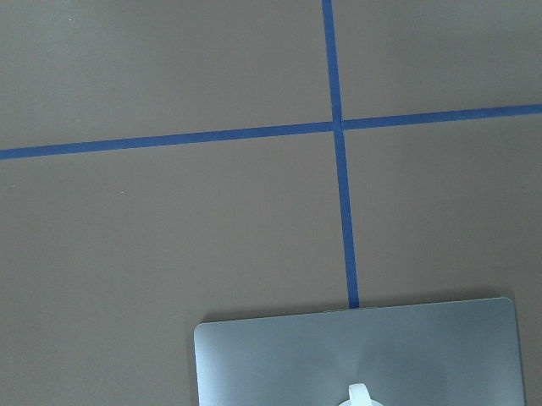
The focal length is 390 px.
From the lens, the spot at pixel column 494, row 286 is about 38.3 centimetres away.
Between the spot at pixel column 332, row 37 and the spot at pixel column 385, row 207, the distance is 18.0 centimetres.
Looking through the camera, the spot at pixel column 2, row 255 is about 39.7 centimetres away.
